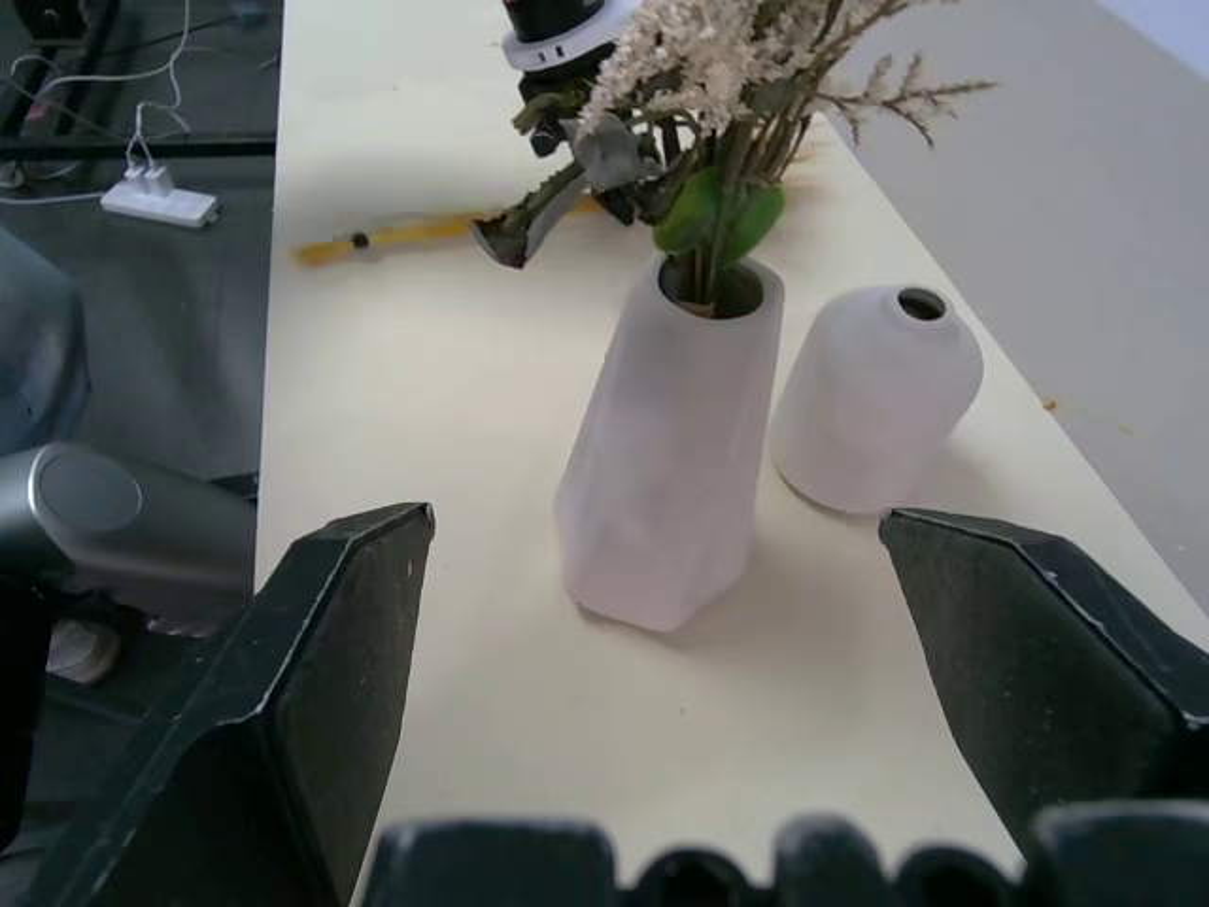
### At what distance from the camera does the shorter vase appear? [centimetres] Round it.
29

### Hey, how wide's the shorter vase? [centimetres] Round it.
7

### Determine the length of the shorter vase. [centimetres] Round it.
10

